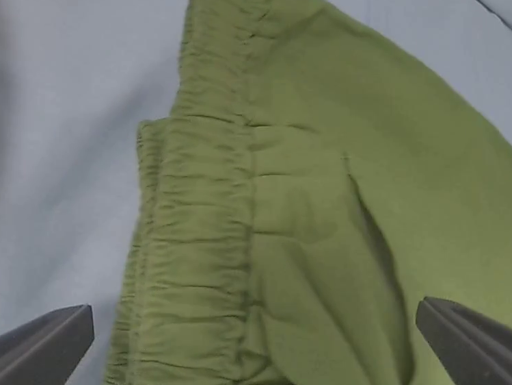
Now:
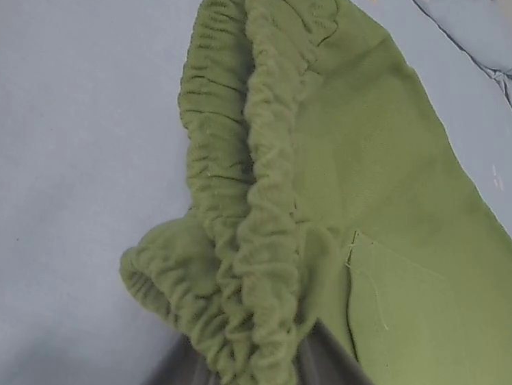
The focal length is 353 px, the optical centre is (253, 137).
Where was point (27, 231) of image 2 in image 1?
[112, 131]
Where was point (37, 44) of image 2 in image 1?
[112, 2]
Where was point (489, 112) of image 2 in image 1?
out of view
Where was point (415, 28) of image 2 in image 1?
out of view
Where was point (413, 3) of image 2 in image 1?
out of view
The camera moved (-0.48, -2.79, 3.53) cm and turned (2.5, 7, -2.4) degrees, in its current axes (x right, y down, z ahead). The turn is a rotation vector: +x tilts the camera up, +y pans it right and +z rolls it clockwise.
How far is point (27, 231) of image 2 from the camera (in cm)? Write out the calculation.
Same point in image 1: (112, 131)
Lens distortion: too large to triangulate
Estimated depth: about 9.4 cm
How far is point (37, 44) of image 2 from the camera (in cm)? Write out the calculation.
Same point in image 1: (112, 2)
Lens distortion: too large to triangulate
Estimated depth: about 11.7 cm
